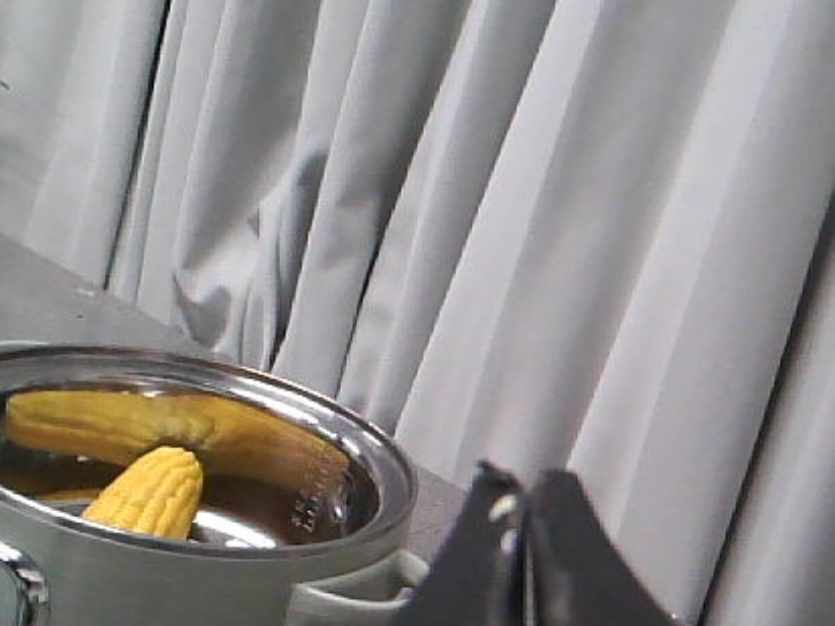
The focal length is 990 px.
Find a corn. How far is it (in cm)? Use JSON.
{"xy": [150, 501], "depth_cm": 51.1}
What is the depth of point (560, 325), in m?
0.860
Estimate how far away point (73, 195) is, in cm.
123.4
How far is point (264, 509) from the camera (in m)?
0.602
